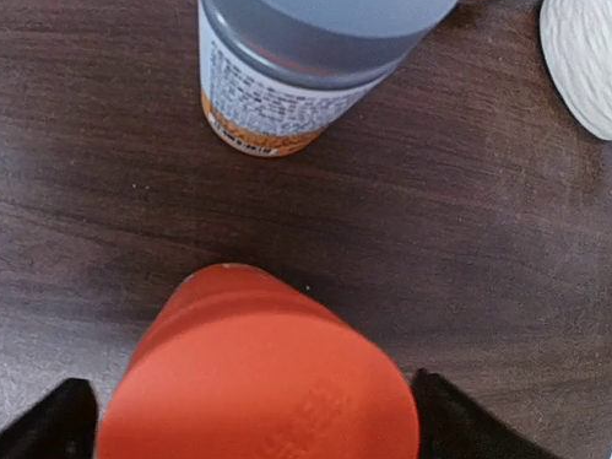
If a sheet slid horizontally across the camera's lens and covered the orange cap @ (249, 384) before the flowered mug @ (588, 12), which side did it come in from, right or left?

left

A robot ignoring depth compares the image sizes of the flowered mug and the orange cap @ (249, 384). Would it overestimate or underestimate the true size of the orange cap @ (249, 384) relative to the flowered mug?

overestimate

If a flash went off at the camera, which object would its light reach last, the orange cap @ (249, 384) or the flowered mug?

the flowered mug

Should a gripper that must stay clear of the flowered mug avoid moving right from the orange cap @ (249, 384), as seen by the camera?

yes

